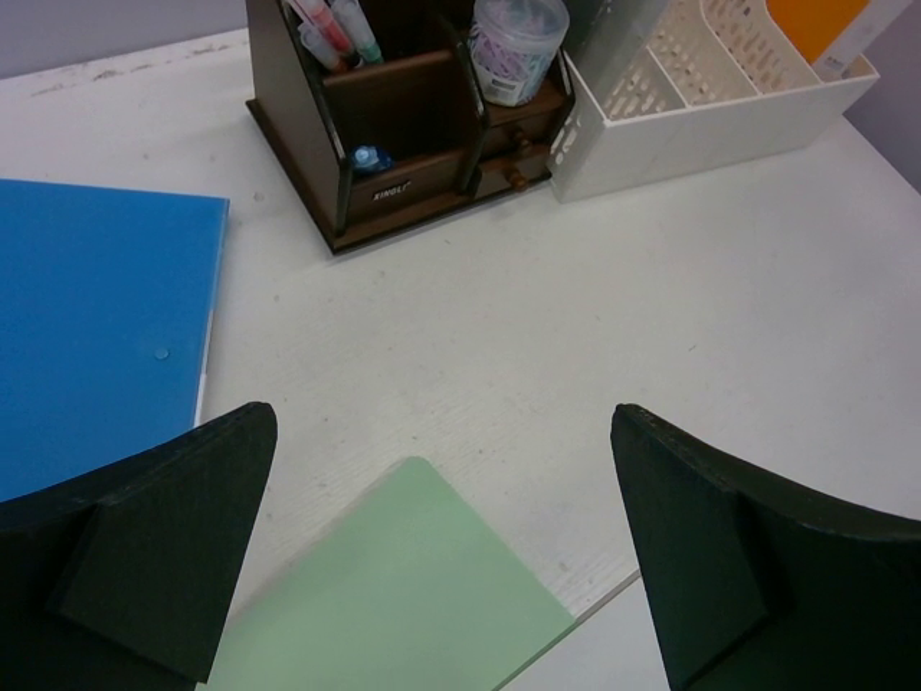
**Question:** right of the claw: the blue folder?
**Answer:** No

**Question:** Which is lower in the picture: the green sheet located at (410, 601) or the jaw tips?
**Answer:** The green sheet located at (410, 601)

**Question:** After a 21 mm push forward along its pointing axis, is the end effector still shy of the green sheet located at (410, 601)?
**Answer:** No

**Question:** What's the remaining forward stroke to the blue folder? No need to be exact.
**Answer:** About 174 mm

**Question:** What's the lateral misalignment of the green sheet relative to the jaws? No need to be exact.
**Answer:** Left: 25 mm

